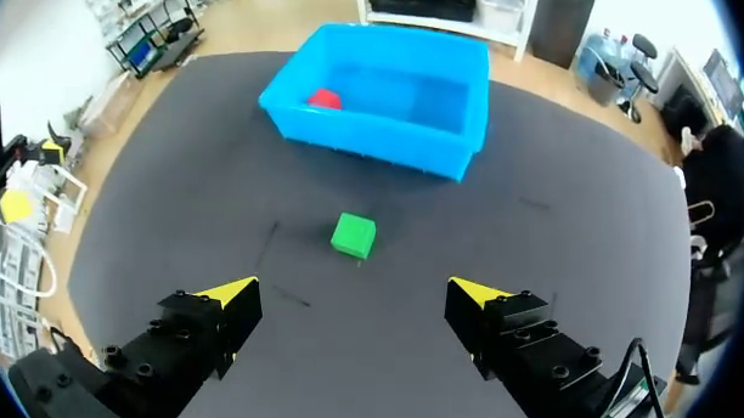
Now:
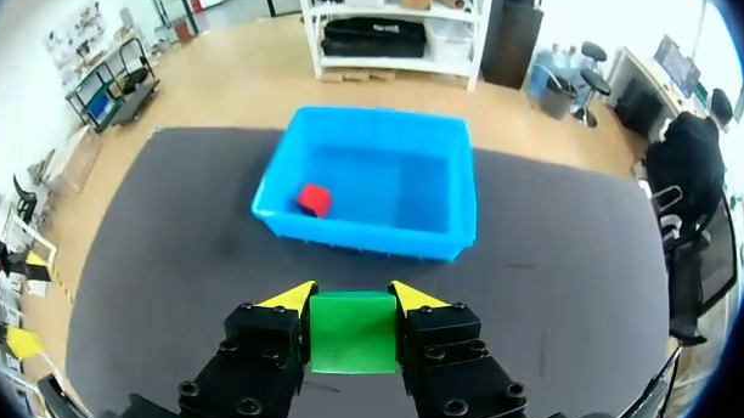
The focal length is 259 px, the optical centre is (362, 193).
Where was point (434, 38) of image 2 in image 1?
[483, 4]
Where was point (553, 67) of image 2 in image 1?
[603, 53]
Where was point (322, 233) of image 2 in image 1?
[324, 125]
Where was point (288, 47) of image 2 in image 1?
[336, 2]
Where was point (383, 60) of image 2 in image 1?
[431, 20]
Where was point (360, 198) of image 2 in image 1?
[372, 110]
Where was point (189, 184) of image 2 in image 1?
[214, 98]
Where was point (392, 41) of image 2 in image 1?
[440, 3]
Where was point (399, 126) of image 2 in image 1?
[418, 45]
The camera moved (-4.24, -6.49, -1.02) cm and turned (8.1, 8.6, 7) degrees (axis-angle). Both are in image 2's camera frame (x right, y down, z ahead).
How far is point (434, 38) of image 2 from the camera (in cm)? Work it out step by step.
In image 1: (483, 4)
Lens distortion: too large to triangulate
Depth ≈ 138.0 cm
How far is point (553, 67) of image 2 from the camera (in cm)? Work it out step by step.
In image 1: (603, 53)
Lens distortion: too large to triangulate
Depth ≈ 131.1 cm
